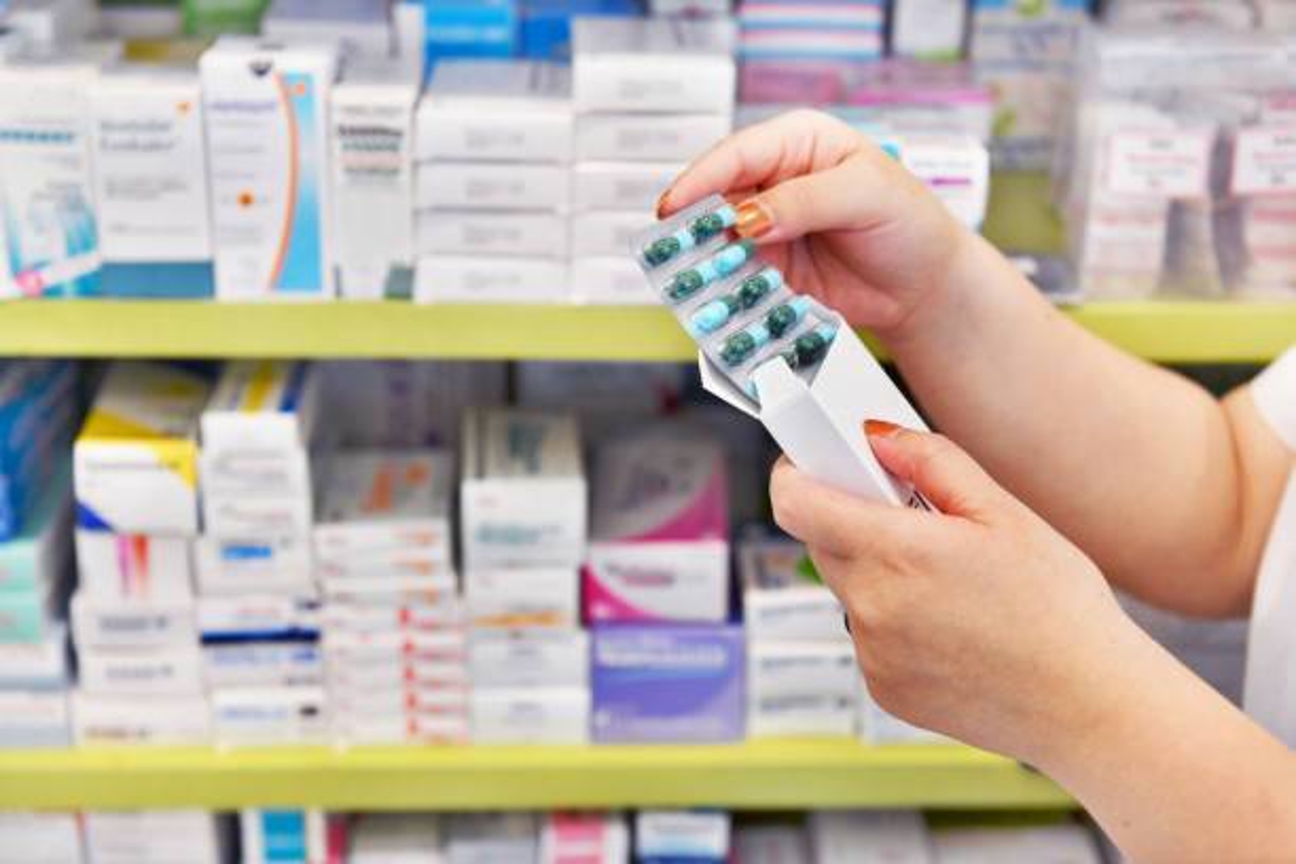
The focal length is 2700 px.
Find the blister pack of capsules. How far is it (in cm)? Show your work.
Pixel: (731, 295)
Opposite edges: (655, 225), (812, 371)
Size in pixels = √((812 − 655)² + (371 − 225)²) = 214 px
Physical size ≈ 7.8 cm
Distance from the camera = focal length × physical size / size in pixels = 2700 × 7.8 / 214 = 98.4 cm
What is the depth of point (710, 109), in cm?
127.2
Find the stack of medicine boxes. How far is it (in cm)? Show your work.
Pixel: (140, 558)
Opposite edges: (136, 740), (145, 367)
Size in pixels = √((145 − 136)² + (740 − 367)²) = 373 px
Physical size ≈ 19.0 cm
Distance from the camera = focal length × physical size / size in pixels = 2700 × 19.0 / 373 = 137.5 cm
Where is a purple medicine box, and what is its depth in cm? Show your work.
Pixel: (668, 682)
Opposite edges: (594, 685), (742, 682)
Size in pixels = √((742 − 594)² + (685 − 682)²) = 148 px
Physical size ≈ 7.8 cm
Distance from the camera = focal length × physical size / size in pixels = 2700 × 7.8 / 148 = 142.3 cm
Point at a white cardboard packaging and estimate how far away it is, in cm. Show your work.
Pixel: (270, 168)
Opposite edges: (263, 43), (278, 299)
Size in pixels = √((278 − 263)² + (299 − 43)²) = 256 px
Physical size ≈ 12.1 cm
Distance from the camera = focal length × physical size / size in pixels = 2700 × 12.1 / 256 = 127.6 cm
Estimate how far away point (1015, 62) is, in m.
1.440
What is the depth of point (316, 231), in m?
1.285
